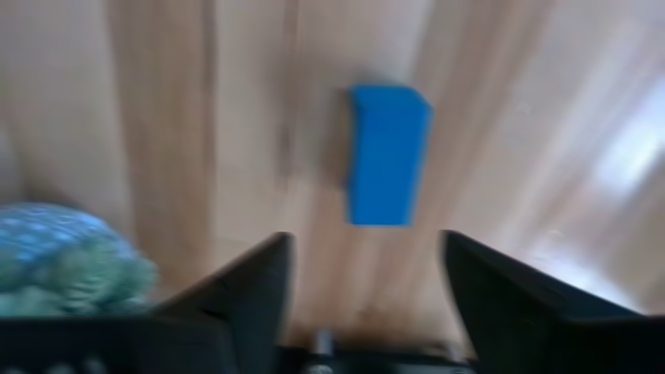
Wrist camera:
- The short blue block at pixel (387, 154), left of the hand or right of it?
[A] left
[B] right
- [B]
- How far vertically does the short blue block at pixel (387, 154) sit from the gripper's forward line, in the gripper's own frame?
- Up by 1.8cm.
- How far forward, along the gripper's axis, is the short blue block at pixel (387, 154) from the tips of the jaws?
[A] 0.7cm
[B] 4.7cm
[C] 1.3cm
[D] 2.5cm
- [B]
